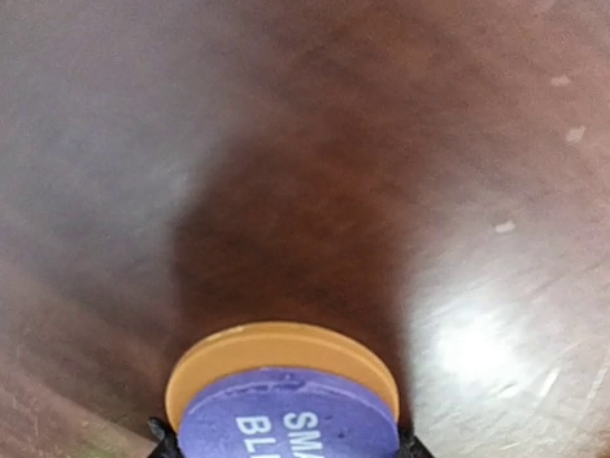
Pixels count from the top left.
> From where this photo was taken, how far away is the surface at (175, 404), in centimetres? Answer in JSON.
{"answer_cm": 7.8}
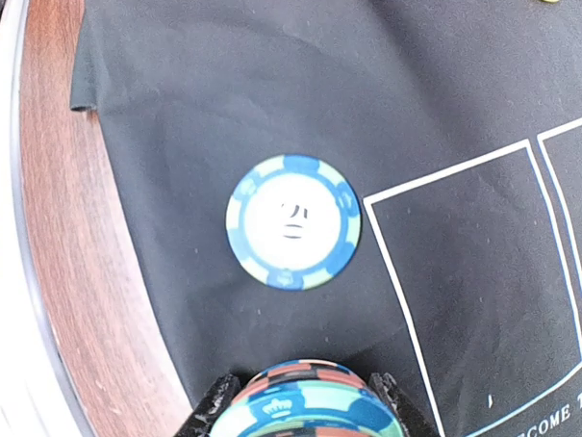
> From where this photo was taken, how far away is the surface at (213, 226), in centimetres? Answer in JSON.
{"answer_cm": 9.7}
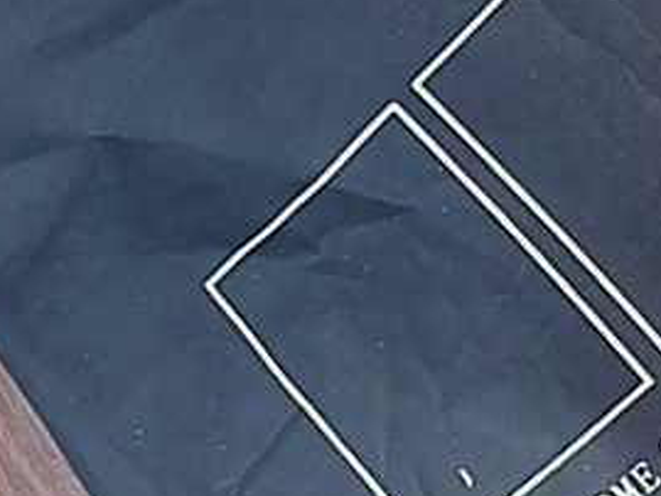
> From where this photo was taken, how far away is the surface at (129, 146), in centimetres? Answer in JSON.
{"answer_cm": 24.2}
